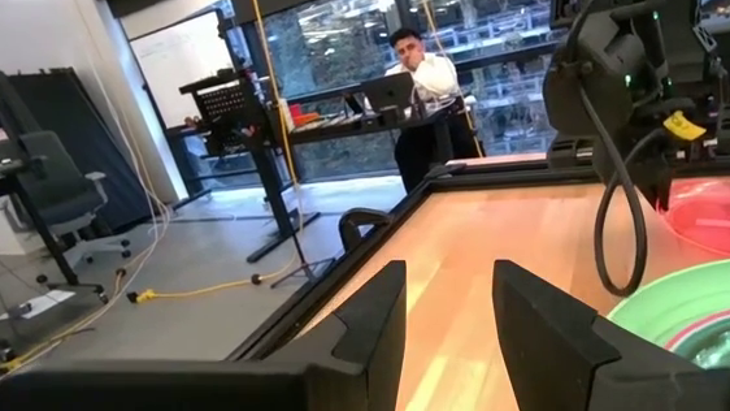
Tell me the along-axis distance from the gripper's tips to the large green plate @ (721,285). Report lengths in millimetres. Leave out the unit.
146
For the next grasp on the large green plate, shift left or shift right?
right
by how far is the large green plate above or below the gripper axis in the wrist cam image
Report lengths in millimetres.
down 91
